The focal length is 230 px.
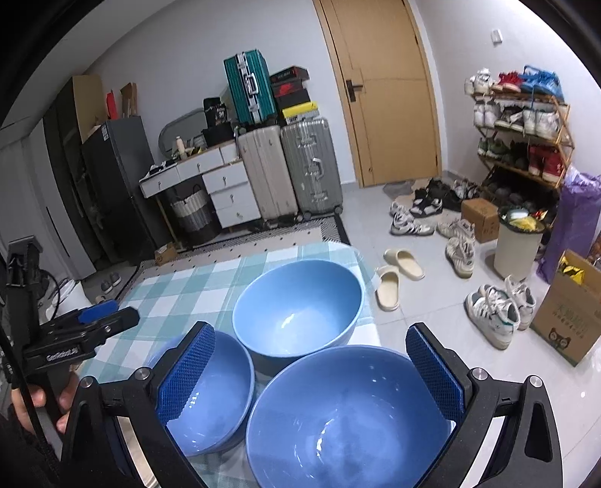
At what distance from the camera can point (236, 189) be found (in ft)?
6.36

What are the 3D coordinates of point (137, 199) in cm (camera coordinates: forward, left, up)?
(191.1, 165.9, 47.9)

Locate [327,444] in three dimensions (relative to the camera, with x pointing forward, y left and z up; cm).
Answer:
(19.2, -2.8, -22.9)

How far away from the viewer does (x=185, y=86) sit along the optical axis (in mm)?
1835

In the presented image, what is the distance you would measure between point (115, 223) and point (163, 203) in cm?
67.4

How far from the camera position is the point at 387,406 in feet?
0.68

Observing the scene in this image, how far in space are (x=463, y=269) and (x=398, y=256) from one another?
386mm

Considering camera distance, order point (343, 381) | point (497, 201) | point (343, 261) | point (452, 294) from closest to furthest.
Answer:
1. point (343, 381)
2. point (343, 261)
3. point (452, 294)
4. point (497, 201)

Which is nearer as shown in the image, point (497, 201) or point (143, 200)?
point (497, 201)

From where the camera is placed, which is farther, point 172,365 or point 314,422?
point 314,422

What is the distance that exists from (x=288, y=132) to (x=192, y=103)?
1250mm

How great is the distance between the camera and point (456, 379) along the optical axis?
56 mm

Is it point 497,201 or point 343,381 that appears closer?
point 343,381

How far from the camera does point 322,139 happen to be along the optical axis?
1.71m

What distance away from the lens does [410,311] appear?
3.060ft

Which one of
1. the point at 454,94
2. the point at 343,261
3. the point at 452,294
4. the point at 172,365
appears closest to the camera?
the point at 172,365

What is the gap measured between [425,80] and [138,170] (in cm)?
322.4

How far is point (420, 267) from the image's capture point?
113.7 centimetres

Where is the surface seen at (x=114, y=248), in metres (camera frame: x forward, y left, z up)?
(2.317, 2.448, -0.008)

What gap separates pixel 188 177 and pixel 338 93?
166.0 centimetres

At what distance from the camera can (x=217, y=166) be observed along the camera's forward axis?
1.82m

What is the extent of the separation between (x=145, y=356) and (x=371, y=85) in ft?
8.69

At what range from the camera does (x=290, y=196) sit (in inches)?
77.41
